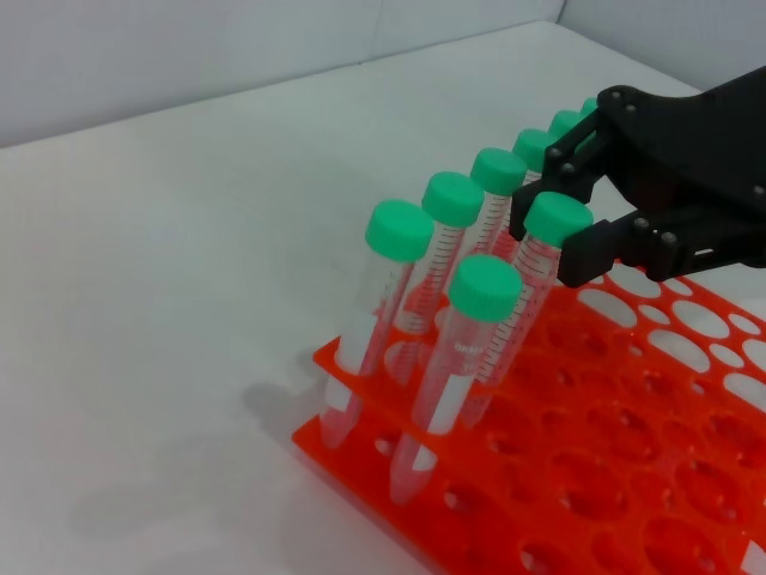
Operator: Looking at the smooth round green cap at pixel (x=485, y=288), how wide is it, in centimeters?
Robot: 1.9
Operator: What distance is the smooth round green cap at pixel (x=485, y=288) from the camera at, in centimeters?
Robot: 20.9
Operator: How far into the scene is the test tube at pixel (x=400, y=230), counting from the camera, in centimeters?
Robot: 22.2
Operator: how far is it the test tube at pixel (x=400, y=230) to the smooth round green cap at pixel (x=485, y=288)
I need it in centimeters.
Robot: 3.2
